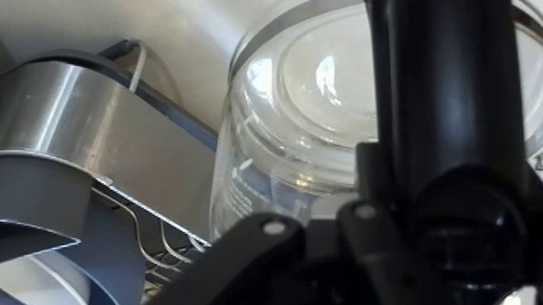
distance from camera to point [57, 12] (inches):
16.8
Euclidean distance point [18, 133] to point [78, 120] (inches):
1.3
point [149, 26] depth (from camera) (inches):
16.7
straight-line distance point [149, 26] to point [66, 108] (inches):
3.5
point [100, 151] compared to point [296, 148], nearer:
point [296, 148]
point [18, 133] distance from lens (inches):
14.0
distance camera to point [78, 120] (inches):
14.6
